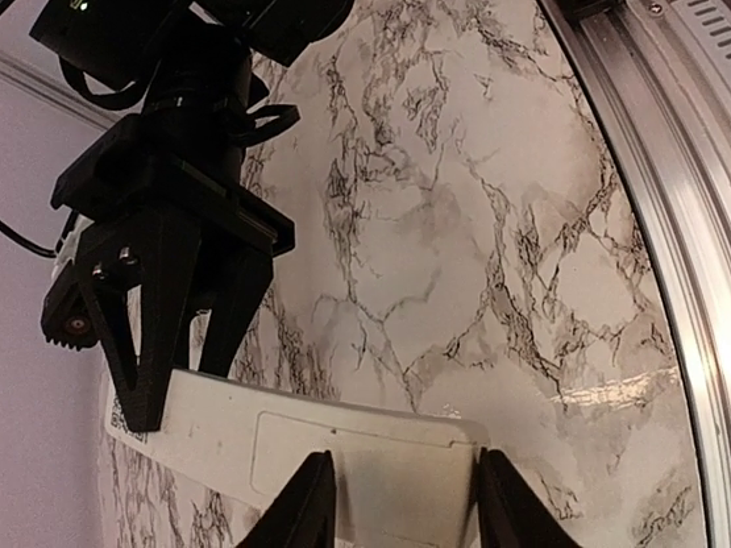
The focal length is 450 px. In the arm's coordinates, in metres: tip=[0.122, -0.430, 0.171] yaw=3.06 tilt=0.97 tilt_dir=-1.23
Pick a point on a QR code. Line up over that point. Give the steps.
QR code: at (119, 422)
Going straight down, the gripper lands at: (405, 472)
Offset right in the image ≈ -0.119 m
Offset up in the image ≈ 0.006 m
Image right, in the arm's axes = (cos(yaw), sin(yaw)) = (cos(3.06), sin(3.06)) = (-0.997, 0.082)
Image up, in the arm's axes = (-sin(yaw), cos(yaw)) = (-0.082, -0.997)
Move = offset right × image right + offset up × image up = -0.119 × (-0.997, 0.082) + 0.006 × (-0.082, -0.997) = (0.118, -0.016) m
Target = tip + move = (0.122, -0.430) + (0.118, -0.016) = (0.240, -0.446) m
Distance to move = √(0.118² + (-0.016)²) = 0.119 m
Lined up to begin with (within 0.02 m)? 0.119 ≥ 0.02, so no
